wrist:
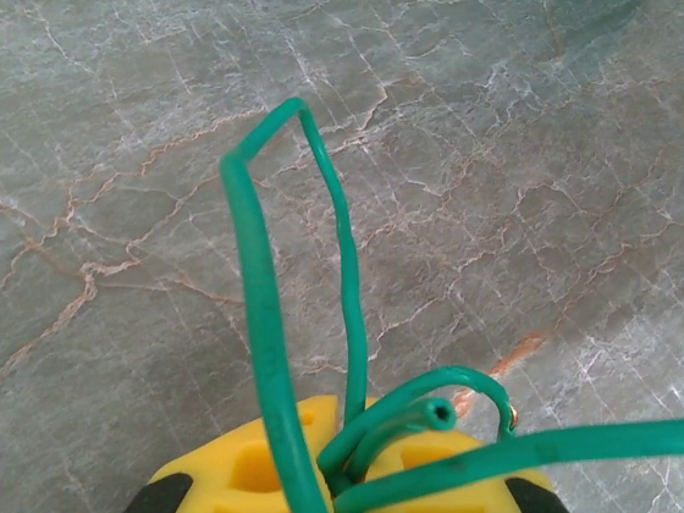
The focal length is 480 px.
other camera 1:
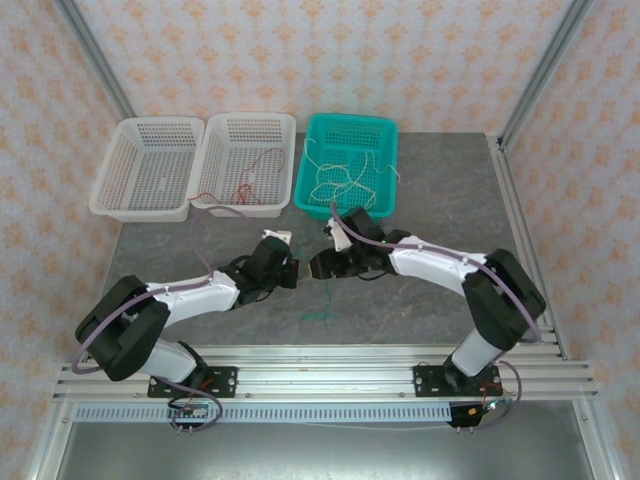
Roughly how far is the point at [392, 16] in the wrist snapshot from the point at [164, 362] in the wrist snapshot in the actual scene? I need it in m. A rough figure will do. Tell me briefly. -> Somewhere around 0.14 metres.
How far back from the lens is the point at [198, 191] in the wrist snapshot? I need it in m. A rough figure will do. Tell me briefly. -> Estimated at 0.14 metres.
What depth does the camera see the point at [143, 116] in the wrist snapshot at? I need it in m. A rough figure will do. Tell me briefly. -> Roughly 0.14 metres from the viewpoint.
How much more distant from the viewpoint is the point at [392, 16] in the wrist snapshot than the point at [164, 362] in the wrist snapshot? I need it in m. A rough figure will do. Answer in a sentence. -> The point at [392, 16] in the wrist snapshot is farther by 0.04 metres.
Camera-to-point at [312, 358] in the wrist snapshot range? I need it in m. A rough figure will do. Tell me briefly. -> Close to 0.13 metres.
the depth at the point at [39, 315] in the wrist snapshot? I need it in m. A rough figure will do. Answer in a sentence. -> I'd estimate 0.12 metres.
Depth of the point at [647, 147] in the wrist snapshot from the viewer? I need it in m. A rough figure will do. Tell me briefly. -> 0.18 metres, roughly.
